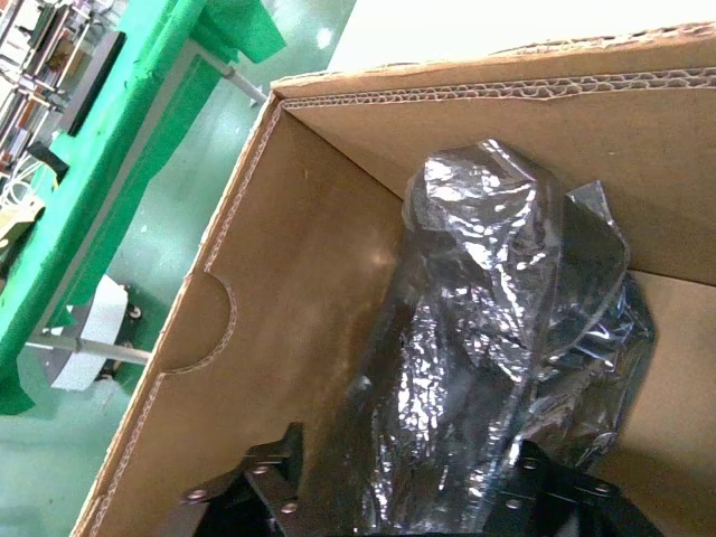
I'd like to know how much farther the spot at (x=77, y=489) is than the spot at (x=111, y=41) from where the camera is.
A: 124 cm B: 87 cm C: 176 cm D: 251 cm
B
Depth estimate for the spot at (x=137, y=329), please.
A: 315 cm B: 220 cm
B
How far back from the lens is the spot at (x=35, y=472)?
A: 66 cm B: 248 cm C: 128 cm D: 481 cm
B
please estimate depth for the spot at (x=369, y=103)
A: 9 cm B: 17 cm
B
